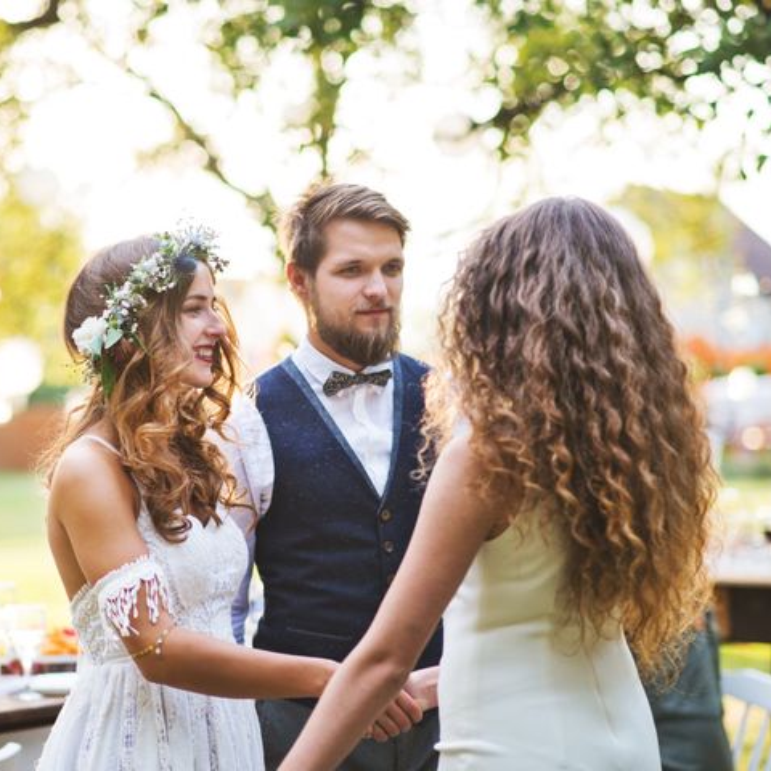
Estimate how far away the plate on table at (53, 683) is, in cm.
436.7
